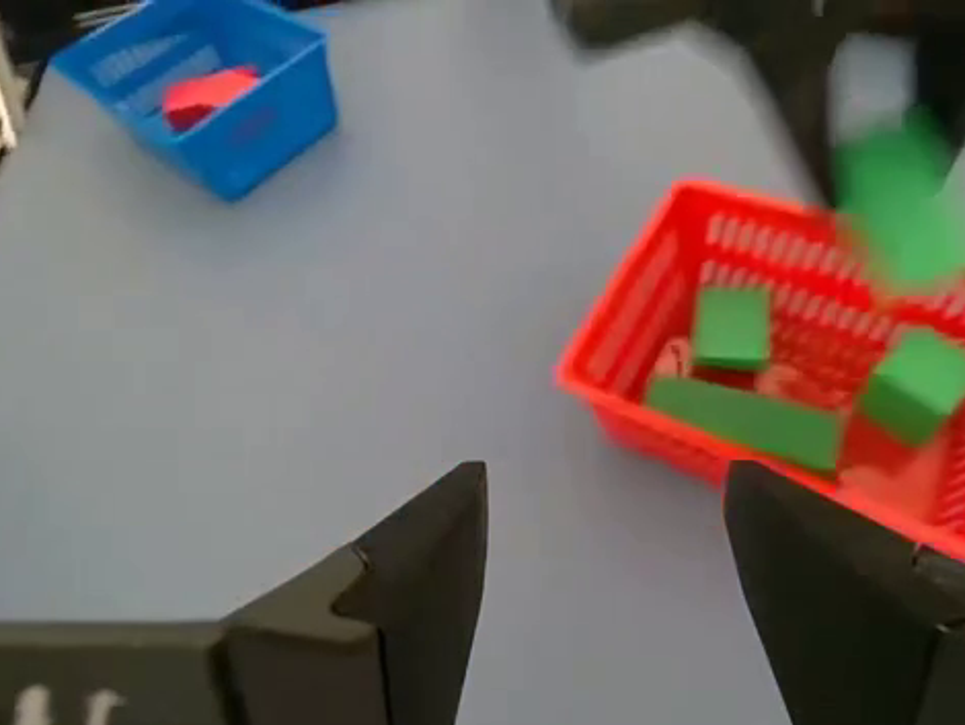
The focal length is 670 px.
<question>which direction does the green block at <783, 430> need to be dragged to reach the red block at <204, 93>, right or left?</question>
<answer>Left.</answer>
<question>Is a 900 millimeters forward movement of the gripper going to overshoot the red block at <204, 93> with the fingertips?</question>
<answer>Yes.</answer>
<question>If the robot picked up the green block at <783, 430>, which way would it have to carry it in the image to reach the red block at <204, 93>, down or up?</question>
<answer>Up.</answer>
